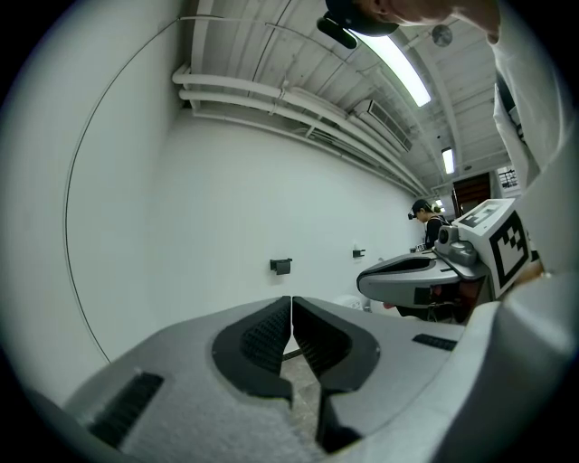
(1) camera to the surface at x=289, y=133 distance pls
Measure in millimetres.
Solution: ~1363 millimeters
(2) What's the depth of the small black bracket @ x=280, y=265 in this frame? Measure in millimetres.
Solution: ~1122 millimeters
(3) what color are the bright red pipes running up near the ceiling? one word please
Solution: white
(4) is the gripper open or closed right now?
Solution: the gripper looks nearly closed, with just a narrow gap between its black fingers.
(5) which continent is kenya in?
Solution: kenya is in africa.
(6) Tell me the distance between the camera and the surface at x=394, y=177. Measure in millimetres.
Solution: ~2451 millimeters
(7) Given the surface at x=202, y=206 and the surface at x=378, y=212, return the one farther from the camera.
Solution: the surface at x=378, y=212
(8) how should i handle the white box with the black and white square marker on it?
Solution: gently, without covering the marker
